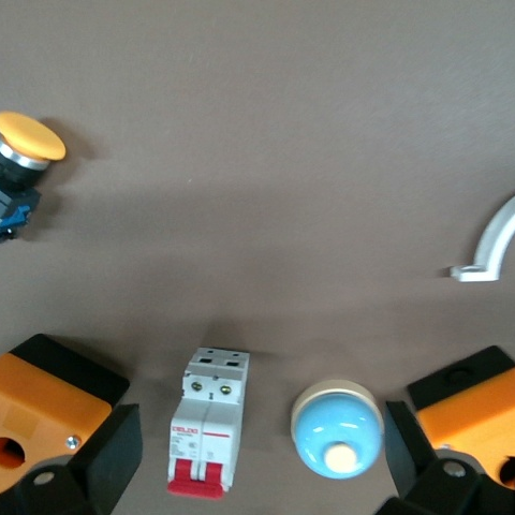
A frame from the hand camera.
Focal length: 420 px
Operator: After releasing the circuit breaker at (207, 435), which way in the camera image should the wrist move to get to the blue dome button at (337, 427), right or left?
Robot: Right.
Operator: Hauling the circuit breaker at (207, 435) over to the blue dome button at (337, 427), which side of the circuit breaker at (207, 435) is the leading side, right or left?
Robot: Right.
